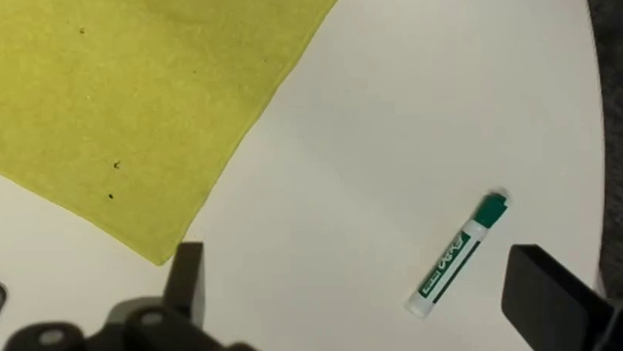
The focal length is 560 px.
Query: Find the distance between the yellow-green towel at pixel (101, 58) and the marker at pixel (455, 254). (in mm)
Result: 329
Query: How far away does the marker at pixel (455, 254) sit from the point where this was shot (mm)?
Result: 480
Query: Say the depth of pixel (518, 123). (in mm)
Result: 469
